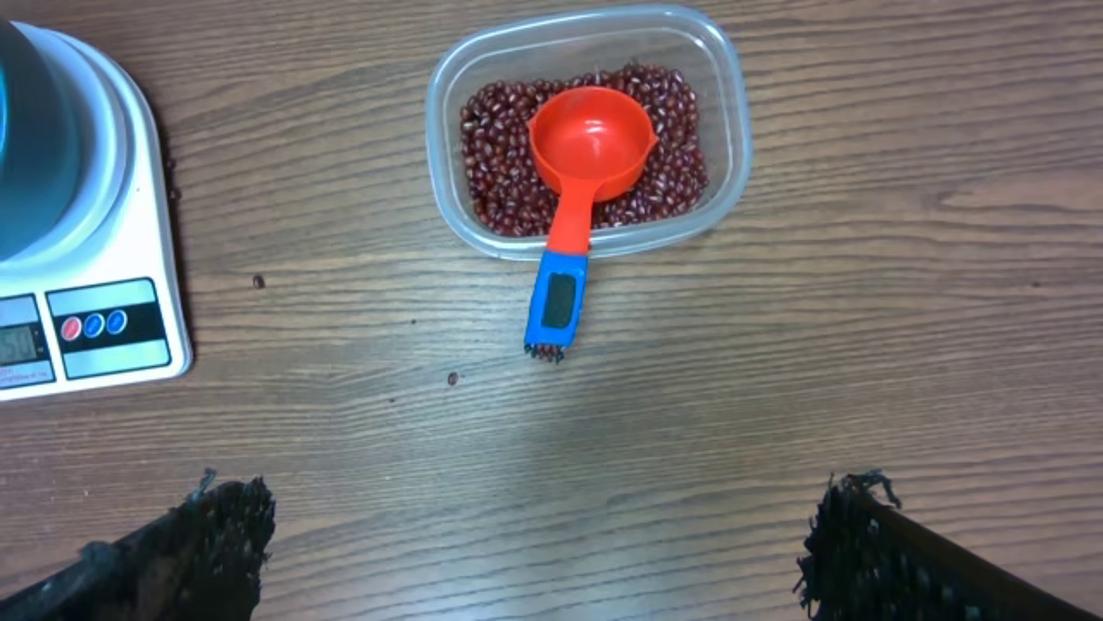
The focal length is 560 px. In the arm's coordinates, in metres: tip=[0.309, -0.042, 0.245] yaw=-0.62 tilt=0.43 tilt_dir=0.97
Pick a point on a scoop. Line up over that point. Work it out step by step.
Scoop: at (592, 135)
Going straight down, the gripper lands at: (552, 364)
Error right in the image ≈ 0.023 m
Error up in the image ≈ 0.132 m
Image right, in the arm's axes = (cos(yaw), sin(yaw)) = (cos(-0.62), sin(-0.62)) = (0.814, -0.581)
Image up, in the arm's axes = (-sin(yaw), cos(yaw)) = (0.581, 0.814)
Move = error right · image right + error up · image up = 0.023 · (0.814, -0.581) + 0.132 · (0.581, 0.814) = (0.095, 0.094) m
Goal = tip + move = (0.309, -0.042) + (0.095, 0.094) = (0.404, 0.052) m
Distance to move = √(0.095² + 0.094²) = 0.134 m
Already lined up (within 0.02 m)? 0.134 ≥ 0.02, so no
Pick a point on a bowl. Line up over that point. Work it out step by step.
Bowl: at (560, 45)
Going straight down, the gripper lands at: (552, 364)
Error right in the image ≈ 0.005 m
Error up in the image ≈ 0.171 m
Image right, in the arm's axes = (cos(yaw), sin(yaw)) = (cos(-0.62), sin(-0.62)) = (0.814, -0.581)
Image up, in the arm's axes = (-sin(yaw), cos(yaw)) = (0.581, 0.814)
Move = error right · image right + error up · image up = 0.005 · (0.814, -0.581) + 0.171 · (0.581, 0.814) = (0.103, 0.136) m
Goal = tip + move = (0.309, -0.042) + (0.103, 0.136) = (0.412, 0.094) m
Distance to move = √(0.103² + 0.136²) = 0.171 m
Already lined up (within 0.02 m)? 0.171 ≥ 0.02, so no
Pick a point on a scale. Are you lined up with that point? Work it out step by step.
Scale: at (93, 333)
Going straight down, the gripper lands at: (552, 364)
Error right in the image ≈ -0.281 m
Error up in the image ≈ 0.018 m
Image right, in the arm's axes = (cos(yaw), sin(yaw)) = (cos(-0.62), sin(-0.62)) = (0.814, -0.581)
Image up, in the arm's axes = (-sin(yaw), cos(yaw)) = (0.581, 0.814)
Move = error right · image right + error up · image up = -0.281 · (0.814, -0.581) + 0.018 · (0.581, 0.814) = (-0.218, 0.178) m
Goal = tip + move = (0.309, -0.042) + (-0.218, 0.178) = (0.091, 0.136) m
Distance to move = √((-0.218)² + 0.178²) = 0.281 m
Lined up (within 0.02 m)? 0.281 ≥ 0.02, so no
